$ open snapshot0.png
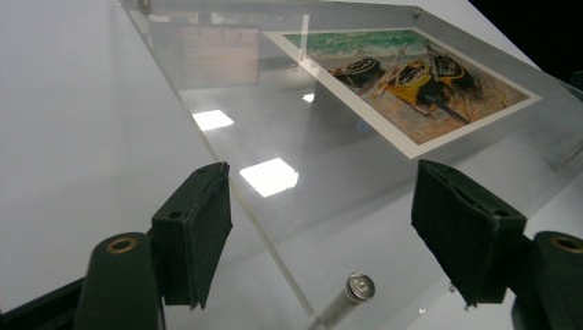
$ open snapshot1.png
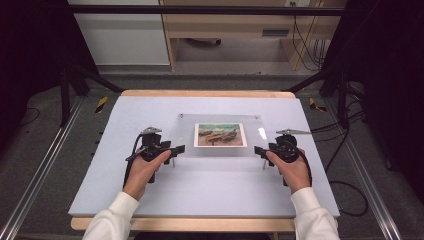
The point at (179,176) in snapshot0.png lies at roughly 6 inches from the camera.
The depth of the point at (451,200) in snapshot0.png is 3 inches.
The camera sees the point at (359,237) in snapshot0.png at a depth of 7 inches.
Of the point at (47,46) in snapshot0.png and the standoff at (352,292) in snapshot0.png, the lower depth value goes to the standoff at (352,292) in snapshot0.png.
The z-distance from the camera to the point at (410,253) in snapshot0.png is 7 inches.
